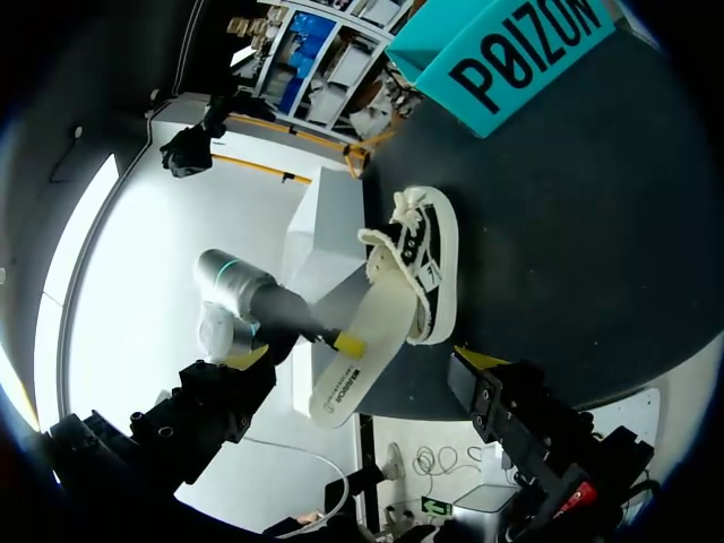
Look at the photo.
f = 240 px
(1) Tell me which of the spot at pixel (448, 289) and the spot at pixel (272, 182) is more distant from the lens.
1: the spot at pixel (272, 182) 2: the spot at pixel (448, 289)
Solution: 1
(2) please estimate depth for the spot at pixel (509, 238)
1: 0.453 meters 2: 0.265 meters
Solution: 2
(3) whether the spot at pixel (446, 123) is farther from the viewer than the spot at pixel (442, 414)
1: No 2: Yes
Solution: 2
